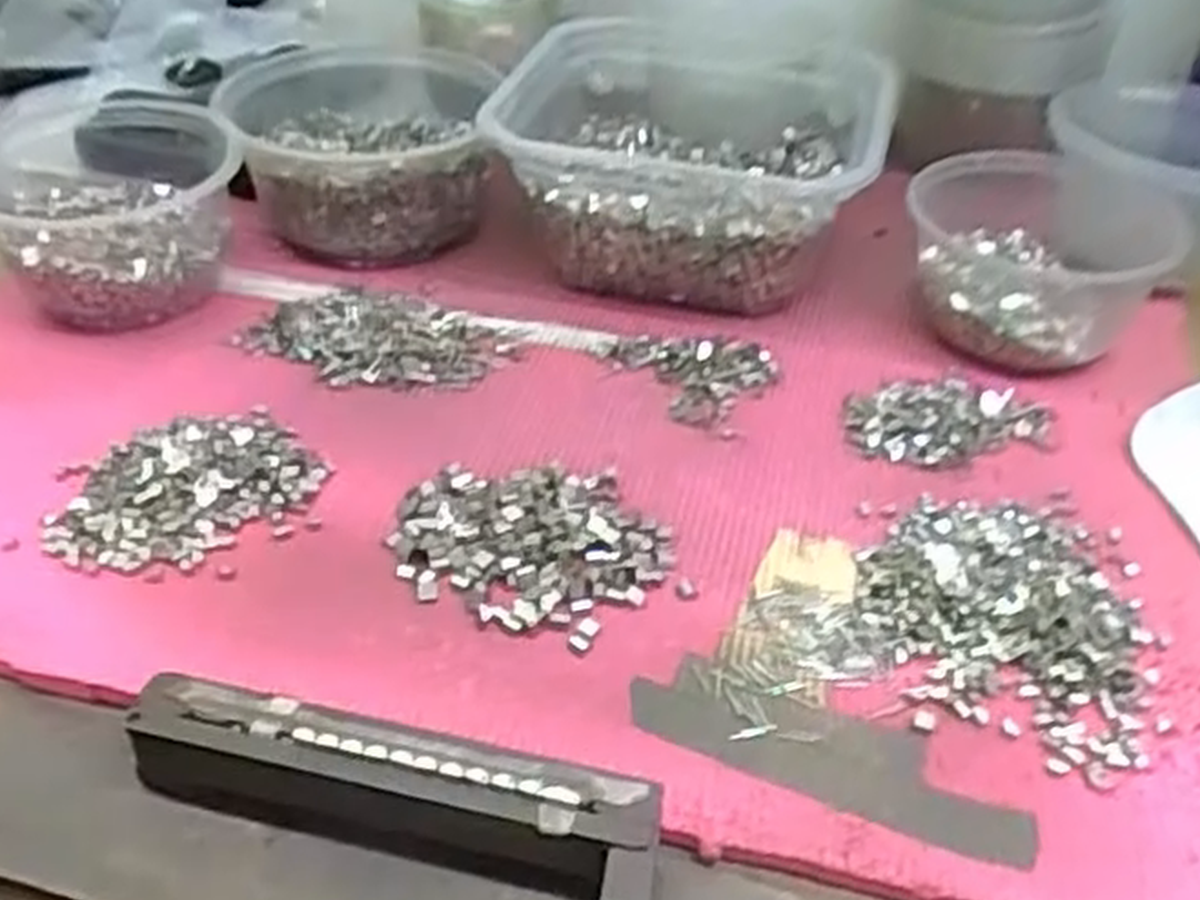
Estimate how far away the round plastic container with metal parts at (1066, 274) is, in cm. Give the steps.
Endpoints: (915, 241), (1193, 241)
Real size ≈ 12.6 cm
Apparent size = 1193 − 915 = 278 px
Focal length ≈ 1180 px
Depth = focal length × real size / apparent size = 1180 × 12.6 / 278 = 53.5 cm
